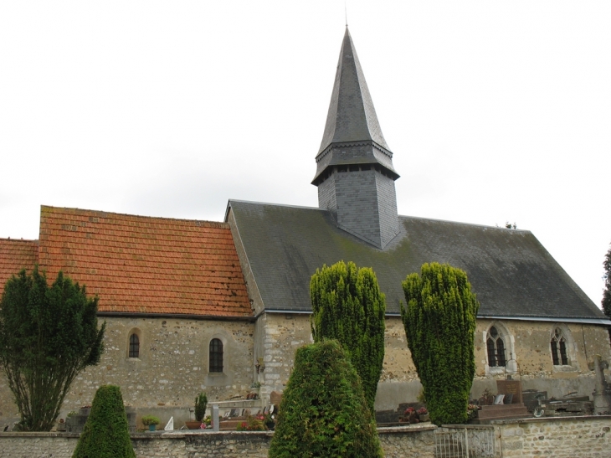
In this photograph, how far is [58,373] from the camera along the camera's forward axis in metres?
13.5

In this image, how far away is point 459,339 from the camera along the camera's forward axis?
47.2 feet

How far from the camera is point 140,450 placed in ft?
38.0

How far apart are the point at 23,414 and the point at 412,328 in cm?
922

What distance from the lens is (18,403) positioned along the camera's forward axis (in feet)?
43.5

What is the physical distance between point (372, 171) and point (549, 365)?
9389mm

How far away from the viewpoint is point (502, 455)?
12.4 m

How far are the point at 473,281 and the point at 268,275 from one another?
7819 millimetres

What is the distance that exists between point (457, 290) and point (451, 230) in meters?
10.5

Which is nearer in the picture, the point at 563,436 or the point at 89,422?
the point at 89,422

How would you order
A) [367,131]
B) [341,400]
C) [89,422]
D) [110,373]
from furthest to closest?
[367,131]
[110,373]
[89,422]
[341,400]

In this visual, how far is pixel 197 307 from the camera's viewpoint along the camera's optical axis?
17.9 m

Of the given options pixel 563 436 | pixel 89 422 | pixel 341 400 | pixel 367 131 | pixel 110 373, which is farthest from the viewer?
pixel 367 131

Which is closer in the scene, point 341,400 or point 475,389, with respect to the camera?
point 341,400

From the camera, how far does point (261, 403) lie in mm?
16625

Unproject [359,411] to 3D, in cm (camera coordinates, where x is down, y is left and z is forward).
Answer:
(247, -73, 809)

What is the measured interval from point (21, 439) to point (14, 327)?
8.62 feet

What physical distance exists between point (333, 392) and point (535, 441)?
693 cm

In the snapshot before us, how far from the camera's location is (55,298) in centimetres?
1377

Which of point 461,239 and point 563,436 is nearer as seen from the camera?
point 563,436

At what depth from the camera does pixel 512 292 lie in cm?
2183

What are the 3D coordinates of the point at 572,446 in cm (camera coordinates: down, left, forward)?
(479, -587, 1315)

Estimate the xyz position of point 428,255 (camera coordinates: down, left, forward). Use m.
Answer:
(1.01, -4.66, 22.53)
